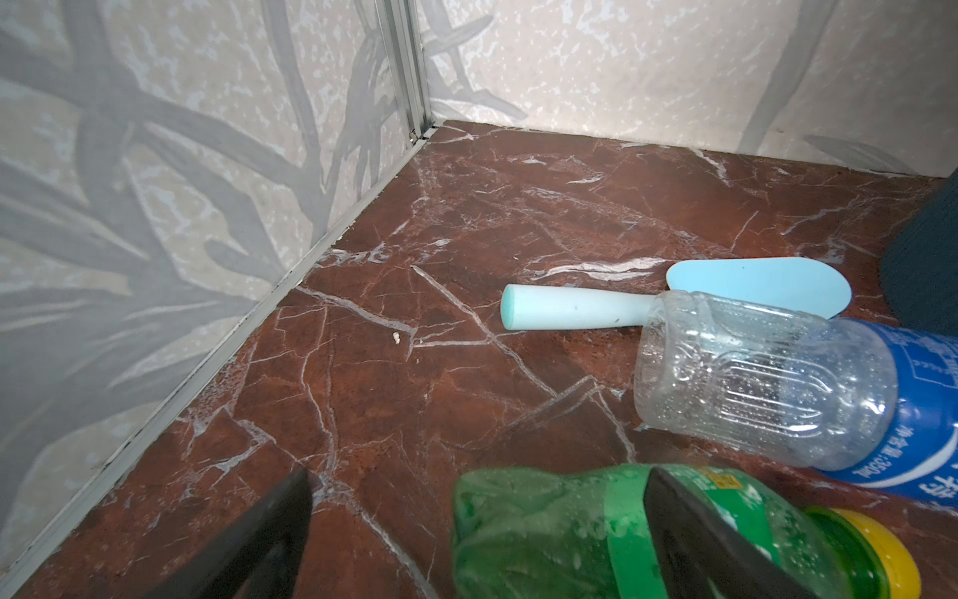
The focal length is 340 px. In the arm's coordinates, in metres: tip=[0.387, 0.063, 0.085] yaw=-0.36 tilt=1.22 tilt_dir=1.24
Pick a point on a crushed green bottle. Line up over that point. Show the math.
Crushed green bottle: at (544, 529)
Going straight down, the gripper lands at: (478, 510)
Error right in the image ≈ 0.020 m
Error up in the image ≈ -0.007 m
Image right, in the arm's axes = (cos(yaw), sin(yaw)) = (cos(-0.36), sin(-0.36)) = (0.936, -0.352)
Image up, in the arm's axes = (-sin(yaw), cos(yaw)) = (0.352, 0.936)
Move = error right × image right + error up × image up = 0.020 × (0.936, -0.352) + (-0.007) × (0.352, 0.936) = (0.016, -0.014) m
Goal = tip + move = (0.387, 0.063) + (0.016, -0.014) = (0.403, 0.049) m
Length of the move = √(0.016² + (-0.014)²) = 0.021 m
Lined up to begin with (within 0.02 m)? 0.021 ≥ 0.02, so no
